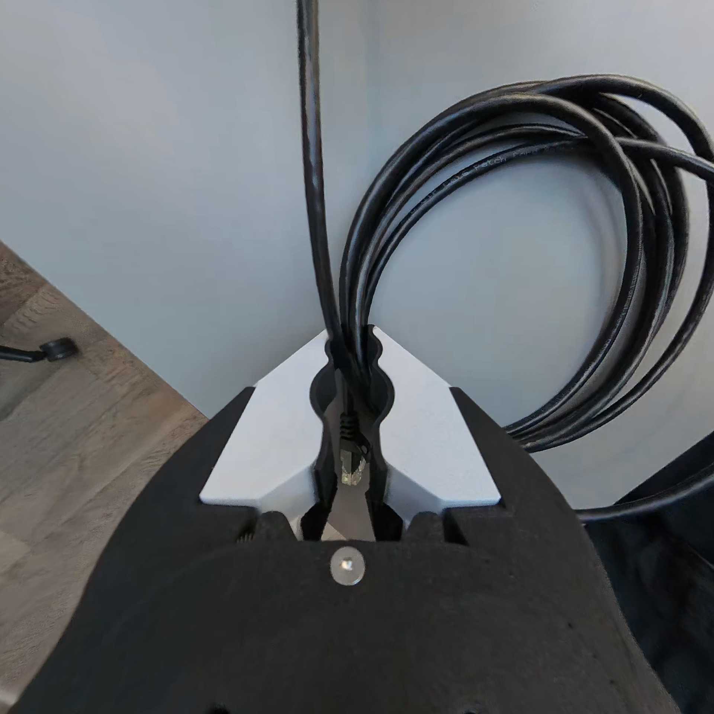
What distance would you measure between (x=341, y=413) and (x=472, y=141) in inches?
5.59

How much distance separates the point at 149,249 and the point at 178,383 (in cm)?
6.4

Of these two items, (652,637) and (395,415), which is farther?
(652,637)

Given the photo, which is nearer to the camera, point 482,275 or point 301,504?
point 301,504

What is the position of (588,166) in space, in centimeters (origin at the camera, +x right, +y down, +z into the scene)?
(11.6, -9.6, 15.0)

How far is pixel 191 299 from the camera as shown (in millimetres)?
142

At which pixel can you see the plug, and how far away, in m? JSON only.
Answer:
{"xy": [350, 462], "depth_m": 0.158}

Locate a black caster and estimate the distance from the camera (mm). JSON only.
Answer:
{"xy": [60, 349], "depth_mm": 774}

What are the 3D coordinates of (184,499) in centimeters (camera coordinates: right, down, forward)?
(-3.7, 3.1, 6.4)

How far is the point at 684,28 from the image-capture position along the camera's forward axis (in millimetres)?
139

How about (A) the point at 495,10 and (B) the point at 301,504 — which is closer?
(B) the point at 301,504

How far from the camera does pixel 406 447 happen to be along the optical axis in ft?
0.247

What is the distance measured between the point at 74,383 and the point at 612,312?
3.851 feet

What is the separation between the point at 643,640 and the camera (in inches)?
8.31

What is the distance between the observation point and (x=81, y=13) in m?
0.111

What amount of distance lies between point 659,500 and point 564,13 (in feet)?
0.794

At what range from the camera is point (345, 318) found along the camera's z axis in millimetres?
138

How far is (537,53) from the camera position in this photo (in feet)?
0.439

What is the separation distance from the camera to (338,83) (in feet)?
0.418
